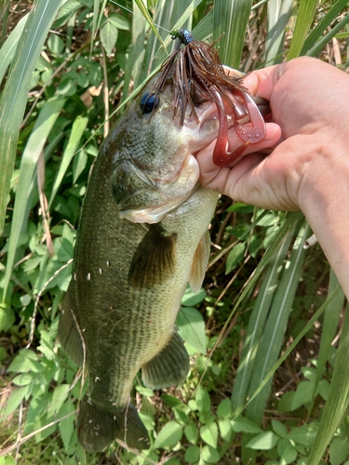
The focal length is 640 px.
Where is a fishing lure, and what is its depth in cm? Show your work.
Position in the image: (217, 87)
Opposite edges: (171, 33), (248, 144)
Span in pixels = sqrt((248 - 171)^2 + (144 - 33)^2) = 135 px
Real span: about 9.8 cm
Depth = focal length * real span / span in pixels = 640 * 9.8 / 135 = 46.5 cm
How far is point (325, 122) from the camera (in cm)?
44.9
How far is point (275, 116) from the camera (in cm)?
48.3
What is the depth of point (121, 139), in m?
0.52
